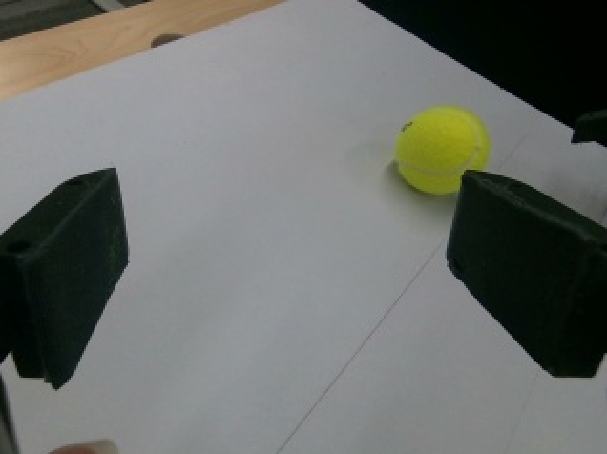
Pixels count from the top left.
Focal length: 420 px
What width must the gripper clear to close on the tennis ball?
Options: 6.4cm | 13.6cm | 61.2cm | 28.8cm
6.4cm
